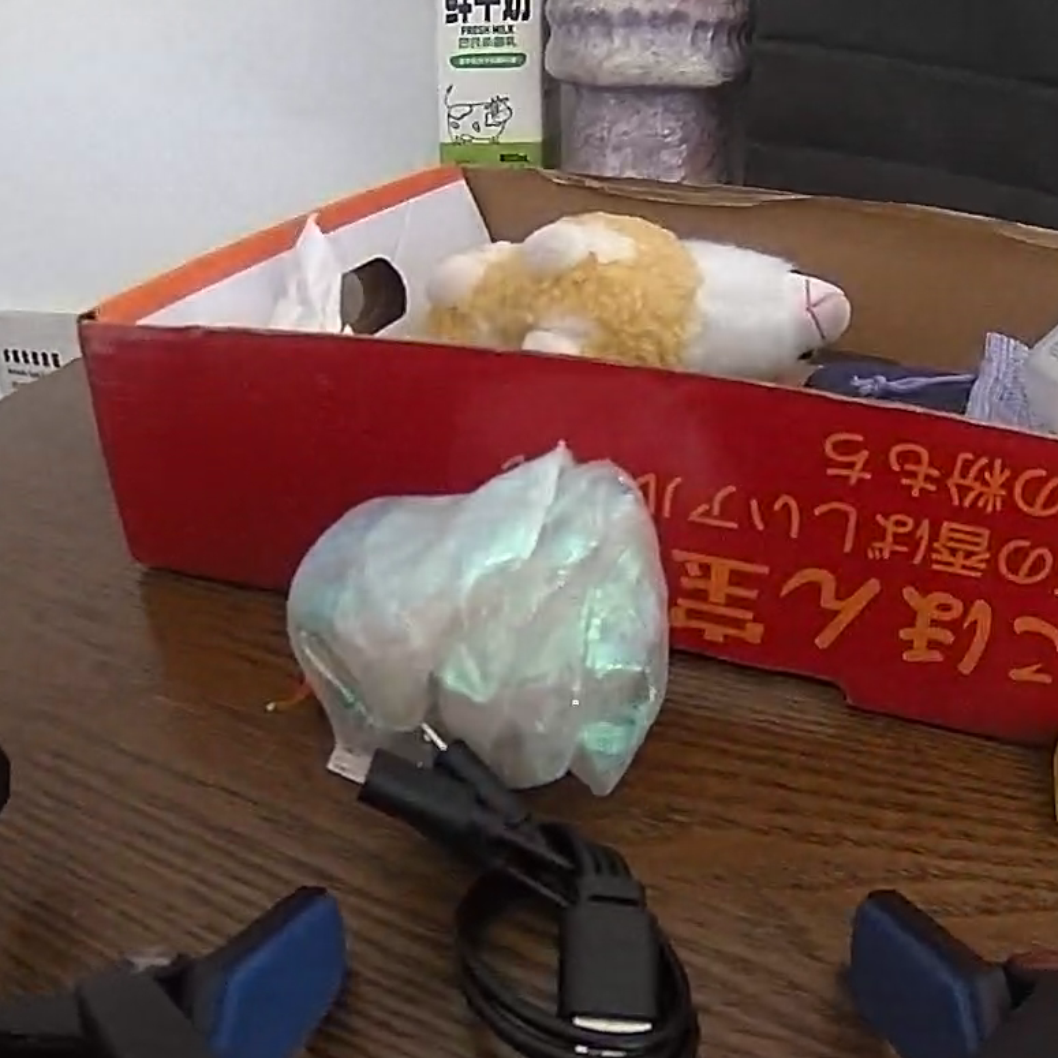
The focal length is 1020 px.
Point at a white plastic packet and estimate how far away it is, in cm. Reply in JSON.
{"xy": [505, 620], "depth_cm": 15.7}
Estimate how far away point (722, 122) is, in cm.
56.9
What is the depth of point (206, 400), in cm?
21.4
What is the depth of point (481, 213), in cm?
39.4
